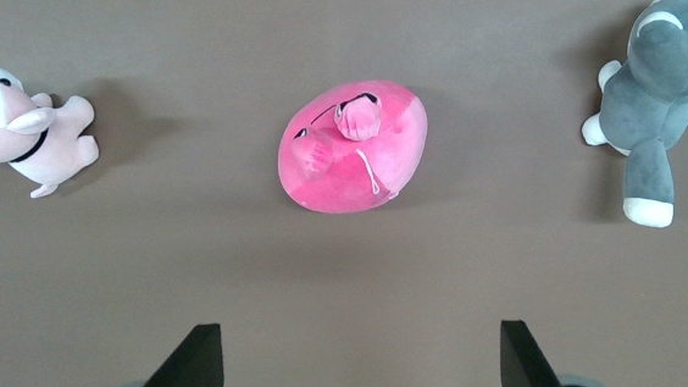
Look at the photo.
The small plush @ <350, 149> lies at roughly forty-nine centimetres from the camera.
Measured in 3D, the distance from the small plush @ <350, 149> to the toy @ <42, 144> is forty centimetres.
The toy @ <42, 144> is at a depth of fifty-eight centimetres.
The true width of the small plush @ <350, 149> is sixteen centimetres.
